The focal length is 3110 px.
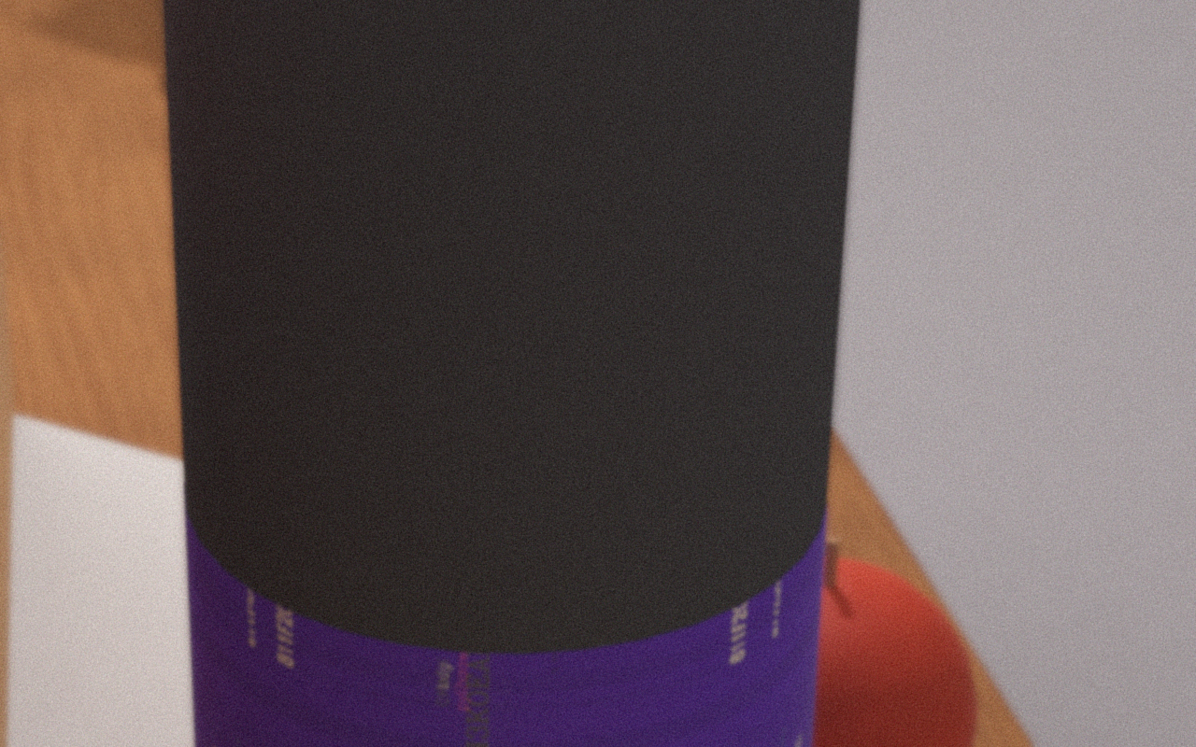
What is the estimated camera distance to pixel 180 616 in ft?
2.236

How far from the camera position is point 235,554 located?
0.399m

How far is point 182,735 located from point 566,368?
29.4cm

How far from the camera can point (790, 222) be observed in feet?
1.241

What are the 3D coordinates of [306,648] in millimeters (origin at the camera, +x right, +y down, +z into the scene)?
(-37, 35, 395)

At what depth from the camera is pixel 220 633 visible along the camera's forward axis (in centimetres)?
40.9

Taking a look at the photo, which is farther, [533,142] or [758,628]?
[758,628]

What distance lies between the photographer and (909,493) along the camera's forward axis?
2.142 metres

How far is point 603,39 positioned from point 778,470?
6.9 cm

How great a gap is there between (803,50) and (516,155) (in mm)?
38

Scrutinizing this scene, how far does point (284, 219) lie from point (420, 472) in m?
0.035

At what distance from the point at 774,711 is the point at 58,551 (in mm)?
325

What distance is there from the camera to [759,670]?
1.336 ft

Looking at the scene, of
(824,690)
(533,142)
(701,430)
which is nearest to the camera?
(533,142)

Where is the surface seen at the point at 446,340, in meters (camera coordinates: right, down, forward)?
(-0.018, -0.004, 0.367)

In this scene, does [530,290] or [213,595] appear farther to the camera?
[213,595]

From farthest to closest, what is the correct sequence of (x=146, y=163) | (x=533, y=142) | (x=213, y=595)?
(x=146, y=163) > (x=213, y=595) > (x=533, y=142)

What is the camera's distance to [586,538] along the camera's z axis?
38.1 cm

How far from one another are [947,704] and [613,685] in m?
0.205

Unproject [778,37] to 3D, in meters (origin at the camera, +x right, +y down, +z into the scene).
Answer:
(0.021, -0.039, 0.364)

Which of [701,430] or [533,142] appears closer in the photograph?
[533,142]

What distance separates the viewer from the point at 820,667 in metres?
0.578

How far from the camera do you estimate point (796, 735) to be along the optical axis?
1.393ft
